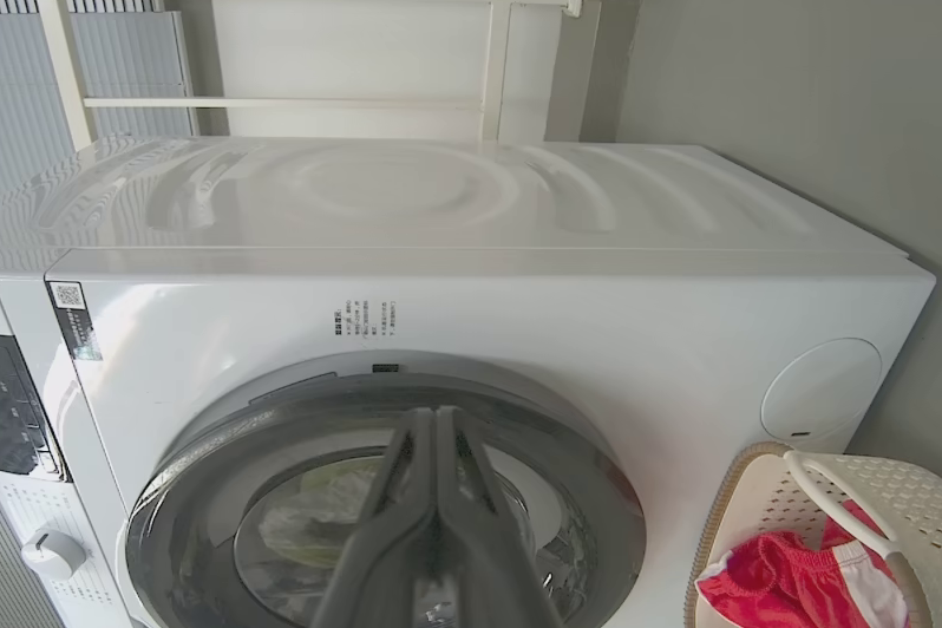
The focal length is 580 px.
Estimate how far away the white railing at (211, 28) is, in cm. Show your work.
Physical span: about 86.3 cm
Edge pixels: (44, 28), (509, 28)
Apparent span = 509 - 44 = 465 px
Depth = focal length * physical span / apparent span = 580 * 86.3 / 465 = 107.6 cm
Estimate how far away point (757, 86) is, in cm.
69.9
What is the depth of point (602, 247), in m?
0.475
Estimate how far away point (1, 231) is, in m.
0.486
